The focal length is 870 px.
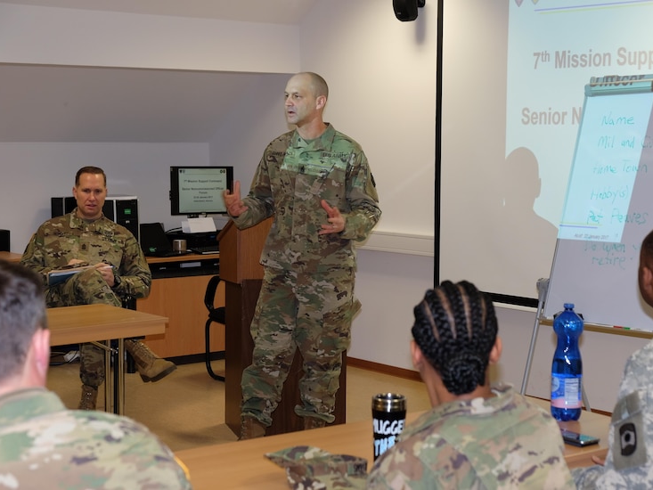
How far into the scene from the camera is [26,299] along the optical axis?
1186 mm

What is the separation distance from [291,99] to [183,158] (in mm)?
3628

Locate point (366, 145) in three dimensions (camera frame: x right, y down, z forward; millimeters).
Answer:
(282, -698, 6092)

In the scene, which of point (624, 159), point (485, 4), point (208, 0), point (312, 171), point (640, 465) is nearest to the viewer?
point (640, 465)

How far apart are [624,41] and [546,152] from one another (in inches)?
25.5

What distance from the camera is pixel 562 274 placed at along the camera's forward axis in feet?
11.1

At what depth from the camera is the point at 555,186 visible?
4369 mm

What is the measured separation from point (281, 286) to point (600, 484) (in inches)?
90.8

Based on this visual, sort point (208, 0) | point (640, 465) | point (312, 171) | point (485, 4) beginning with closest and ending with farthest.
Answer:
point (640, 465), point (312, 171), point (485, 4), point (208, 0)

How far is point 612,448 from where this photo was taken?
187 centimetres

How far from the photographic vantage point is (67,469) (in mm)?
1111

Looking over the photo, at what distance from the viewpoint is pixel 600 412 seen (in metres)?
4.68

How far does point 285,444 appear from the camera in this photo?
6.98 feet

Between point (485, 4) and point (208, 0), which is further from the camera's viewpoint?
point (208, 0)

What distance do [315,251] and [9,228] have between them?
11.5 feet

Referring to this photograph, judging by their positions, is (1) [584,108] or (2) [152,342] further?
(2) [152,342]

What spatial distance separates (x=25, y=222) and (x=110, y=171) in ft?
2.62

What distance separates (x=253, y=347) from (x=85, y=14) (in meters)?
2.73

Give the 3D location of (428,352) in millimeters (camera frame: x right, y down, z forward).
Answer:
(169, 177, 1425)

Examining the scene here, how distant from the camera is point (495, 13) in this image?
4757 mm

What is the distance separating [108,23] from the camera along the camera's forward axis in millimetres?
5855

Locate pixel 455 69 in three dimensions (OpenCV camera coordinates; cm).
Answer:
(74, -101, 498)

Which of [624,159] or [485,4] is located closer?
[624,159]
